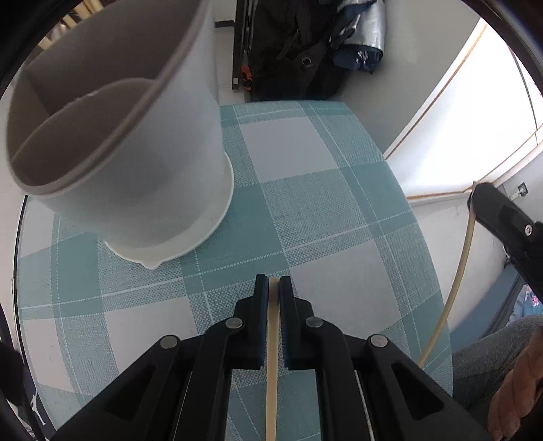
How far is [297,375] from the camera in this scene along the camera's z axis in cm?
13.1

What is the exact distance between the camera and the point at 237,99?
0.790 metres

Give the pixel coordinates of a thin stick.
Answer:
[271, 356]

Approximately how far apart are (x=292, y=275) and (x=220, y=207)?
0.077 m

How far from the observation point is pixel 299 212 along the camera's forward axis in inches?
7.05

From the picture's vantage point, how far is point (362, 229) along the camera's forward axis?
180 mm

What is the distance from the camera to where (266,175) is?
189mm

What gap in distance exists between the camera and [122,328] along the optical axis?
125mm

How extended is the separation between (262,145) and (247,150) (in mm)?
18

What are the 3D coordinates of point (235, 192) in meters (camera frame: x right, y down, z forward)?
(-0.031, -0.034, 0.179)

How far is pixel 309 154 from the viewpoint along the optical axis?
204 millimetres

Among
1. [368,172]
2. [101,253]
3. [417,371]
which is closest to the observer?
[417,371]

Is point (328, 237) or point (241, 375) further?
point (328, 237)

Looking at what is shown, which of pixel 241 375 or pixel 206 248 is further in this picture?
pixel 206 248

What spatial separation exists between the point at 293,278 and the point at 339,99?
1.355 feet

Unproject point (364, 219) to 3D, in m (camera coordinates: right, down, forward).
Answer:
(0.088, -0.011, 0.184)

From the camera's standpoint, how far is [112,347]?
0.117m

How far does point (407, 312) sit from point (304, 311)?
13.7cm
